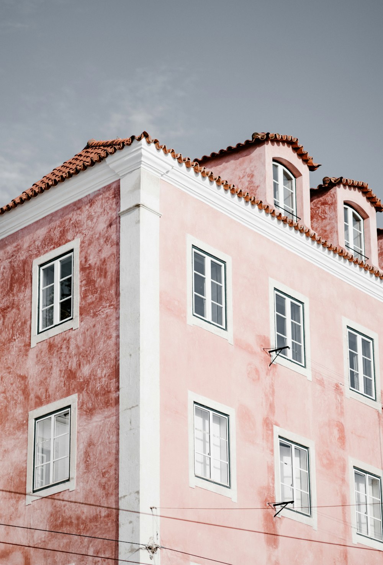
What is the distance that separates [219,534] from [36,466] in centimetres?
383

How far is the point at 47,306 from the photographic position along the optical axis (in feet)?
73.5

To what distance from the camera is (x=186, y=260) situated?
2156 cm

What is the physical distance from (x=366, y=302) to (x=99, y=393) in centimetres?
878

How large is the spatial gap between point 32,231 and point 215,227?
13.0 ft

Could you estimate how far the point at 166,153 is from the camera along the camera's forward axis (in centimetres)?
2159

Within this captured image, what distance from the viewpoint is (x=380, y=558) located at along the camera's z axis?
24.0m

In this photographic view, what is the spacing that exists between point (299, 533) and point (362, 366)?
5.05m

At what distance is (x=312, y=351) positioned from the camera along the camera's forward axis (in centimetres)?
2412

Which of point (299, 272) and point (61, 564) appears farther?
point (299, 272)

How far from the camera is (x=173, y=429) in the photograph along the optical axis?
1989 cm

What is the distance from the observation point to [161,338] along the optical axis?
20375 mm

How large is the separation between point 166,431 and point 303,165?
940 centimetres

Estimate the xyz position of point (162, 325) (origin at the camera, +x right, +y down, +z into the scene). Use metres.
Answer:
(-0.55, 0.81, 20.52)

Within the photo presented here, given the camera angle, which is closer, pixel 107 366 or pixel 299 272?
pixel 107 366

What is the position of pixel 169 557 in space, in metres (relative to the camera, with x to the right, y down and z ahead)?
(-0.37, 4.73, 18.92)

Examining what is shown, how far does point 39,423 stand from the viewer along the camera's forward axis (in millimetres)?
21562

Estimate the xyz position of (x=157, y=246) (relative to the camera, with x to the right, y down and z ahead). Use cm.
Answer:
(-64, -68, 2106)

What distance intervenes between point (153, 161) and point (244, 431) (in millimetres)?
5570

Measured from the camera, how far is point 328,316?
25062 millimetres

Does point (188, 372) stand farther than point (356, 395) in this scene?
No
